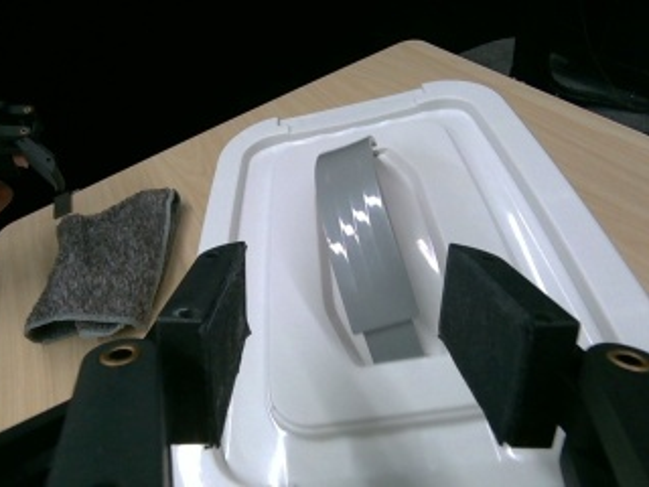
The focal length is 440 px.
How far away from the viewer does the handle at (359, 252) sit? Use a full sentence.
Along the camera's viewing axis, the handle at (359, 252) is 16.6 cm out.
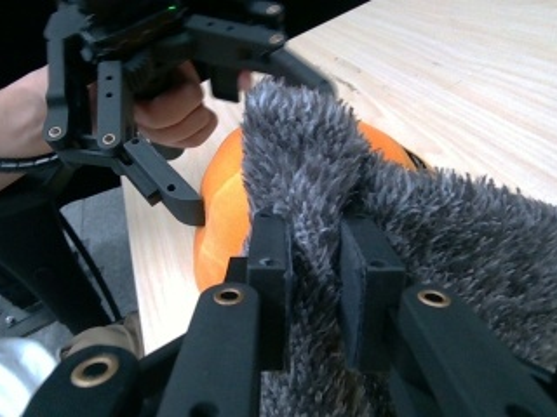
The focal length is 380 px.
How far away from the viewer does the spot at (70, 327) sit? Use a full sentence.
Along the camera's viewing axis, the spot at (70, 327) is 53.2 cm out.
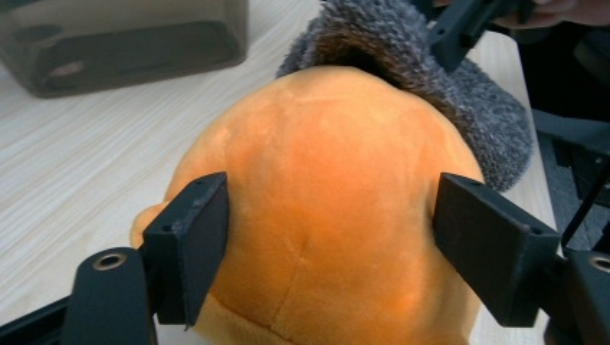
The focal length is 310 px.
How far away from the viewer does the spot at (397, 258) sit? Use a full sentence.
Along the camera's viewing axis, the spot at (397, 258) is 8.7 cm out.
